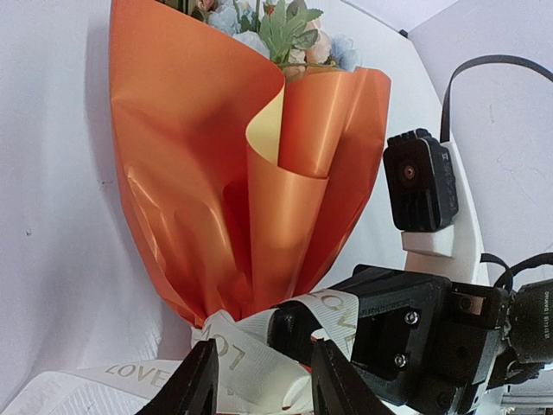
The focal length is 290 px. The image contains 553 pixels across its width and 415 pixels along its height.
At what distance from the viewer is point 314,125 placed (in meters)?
0.14

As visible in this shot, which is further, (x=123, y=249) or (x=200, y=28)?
(x=123, y=249)

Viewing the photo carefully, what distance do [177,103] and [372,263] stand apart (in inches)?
10.29

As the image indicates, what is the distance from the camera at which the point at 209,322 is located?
12.5cm

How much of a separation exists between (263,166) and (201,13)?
15.4 centimetres

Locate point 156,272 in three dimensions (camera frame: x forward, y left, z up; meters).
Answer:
(0.148, 0.060, -0.038)

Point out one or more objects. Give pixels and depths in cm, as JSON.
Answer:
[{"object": "bouquet", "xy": [199, 173], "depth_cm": 13.8}, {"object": "ribbon", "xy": [130, 376], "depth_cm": 10.3}]

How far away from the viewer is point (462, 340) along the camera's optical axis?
0.11 m

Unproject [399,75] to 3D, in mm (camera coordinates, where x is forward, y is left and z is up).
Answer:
(502, -255, 247)

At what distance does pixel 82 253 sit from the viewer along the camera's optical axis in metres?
0.16

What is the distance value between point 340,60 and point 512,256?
0.61 metres

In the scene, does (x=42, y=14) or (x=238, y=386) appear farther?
(x=42, y=14)

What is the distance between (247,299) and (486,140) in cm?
69.4

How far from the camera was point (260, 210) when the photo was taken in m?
0.13

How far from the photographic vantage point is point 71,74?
17.7 centimetres

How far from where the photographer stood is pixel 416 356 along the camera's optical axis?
0.11 meters

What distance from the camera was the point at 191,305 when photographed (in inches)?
5.91

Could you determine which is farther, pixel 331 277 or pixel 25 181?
pixel 331 277
